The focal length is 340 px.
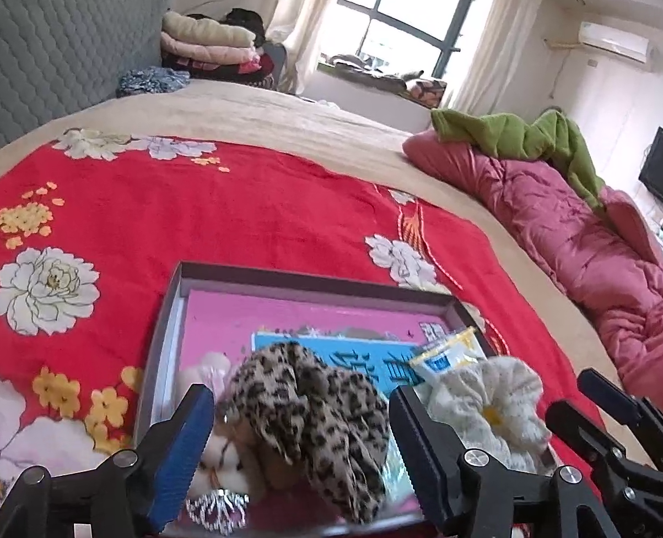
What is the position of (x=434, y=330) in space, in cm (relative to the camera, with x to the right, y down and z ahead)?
(11.5, 6.6, 36.2)

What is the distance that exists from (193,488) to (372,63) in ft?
12.327

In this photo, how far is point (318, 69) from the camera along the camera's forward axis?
95.87 inches

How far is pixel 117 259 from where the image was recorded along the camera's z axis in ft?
0.916

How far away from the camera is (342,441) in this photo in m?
0.143

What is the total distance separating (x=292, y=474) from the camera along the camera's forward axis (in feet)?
0.541

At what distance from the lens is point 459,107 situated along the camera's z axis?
266.6cm

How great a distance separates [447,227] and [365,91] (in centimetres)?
243.8

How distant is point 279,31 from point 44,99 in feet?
6.755

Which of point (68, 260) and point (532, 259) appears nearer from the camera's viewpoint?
point (68, 260)

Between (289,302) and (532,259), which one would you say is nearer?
(289,302)

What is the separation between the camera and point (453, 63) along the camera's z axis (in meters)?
2.976

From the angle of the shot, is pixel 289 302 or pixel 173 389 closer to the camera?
pixel 173 389

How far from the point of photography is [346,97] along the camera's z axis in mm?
2596

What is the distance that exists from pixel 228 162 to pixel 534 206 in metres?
0.804

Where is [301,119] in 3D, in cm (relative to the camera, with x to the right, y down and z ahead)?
(-9.6, -52.9, 111.3)

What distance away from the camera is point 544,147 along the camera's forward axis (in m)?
0.924

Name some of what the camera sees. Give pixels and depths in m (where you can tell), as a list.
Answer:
- pink quilt [614,255]
- shallow box [311,282]: 0.328 m
- red floral blanket [145,211]: 0.356 m
- leopard-print scrunchie [311,420]: 0.153 m
- bed [289,112]
